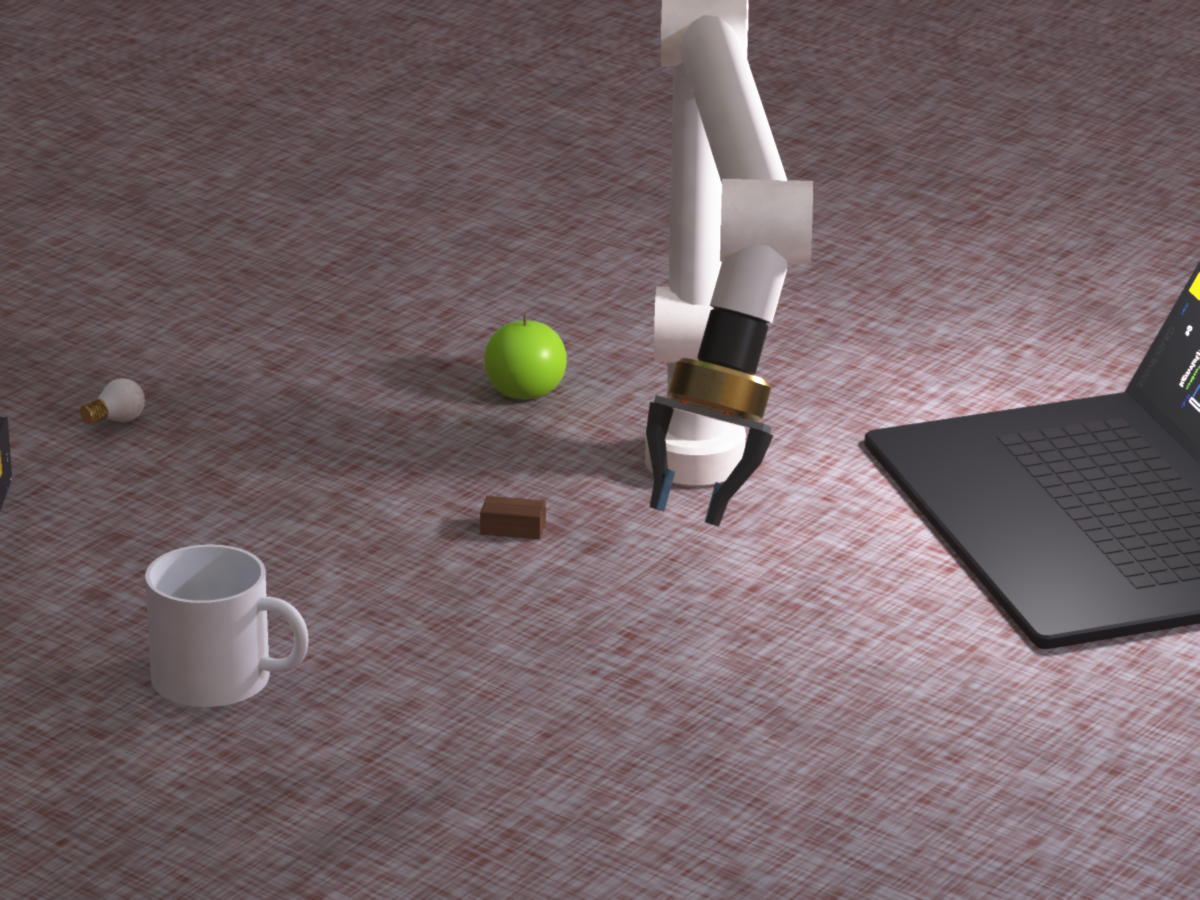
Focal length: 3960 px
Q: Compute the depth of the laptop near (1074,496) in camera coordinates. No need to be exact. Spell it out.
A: Three hundred twelve centimetres
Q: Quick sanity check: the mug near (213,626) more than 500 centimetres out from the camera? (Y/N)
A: N
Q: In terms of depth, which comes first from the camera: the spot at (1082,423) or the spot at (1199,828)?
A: The spot at (1199,828)
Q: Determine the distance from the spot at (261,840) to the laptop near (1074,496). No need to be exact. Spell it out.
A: Seventy-seven centimetres
